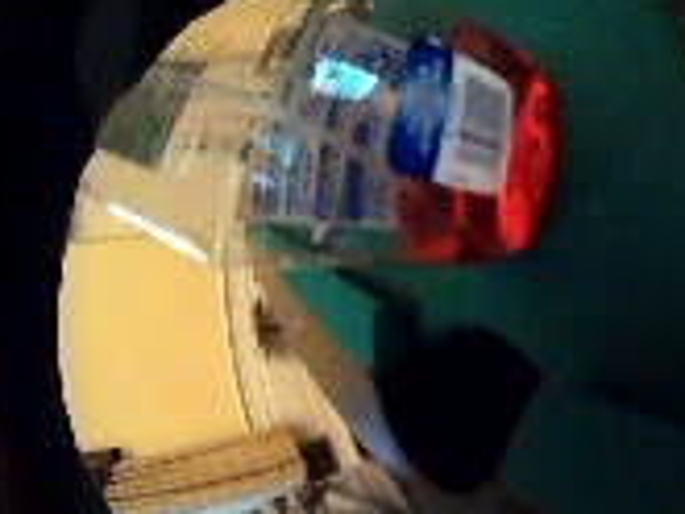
Input: Point column 558, row 151 closer than 200mm to the lens? (Y/N)
Output: Y
Input: Please determine how far apart point column 458, row 230 and point column 633, row 400 are. No need to be exact.
Output: approx 106mm
Input: Can you tell how far point column 633, row 400 is from the camera? No need to be exact.
Output: Somewhere near 84mm.
Input: What's the camera's distance to point column 458, row 230? No need to be exact.
Output: The depth is 101mm.
Input: Depth to point column 475, row 213, please. No need to be exact.
Output: It's about 100mm away.
